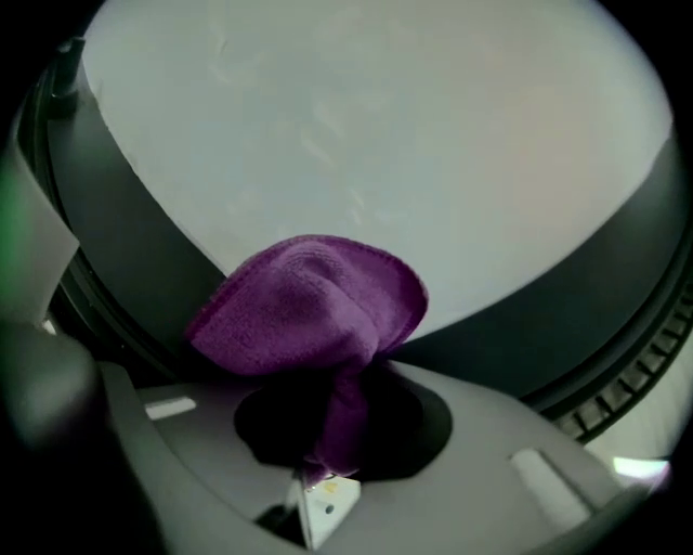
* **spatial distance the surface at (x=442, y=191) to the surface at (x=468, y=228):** 3 centimeters.
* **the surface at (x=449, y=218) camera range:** 8 centimeters.
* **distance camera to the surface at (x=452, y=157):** 7 centimeters.
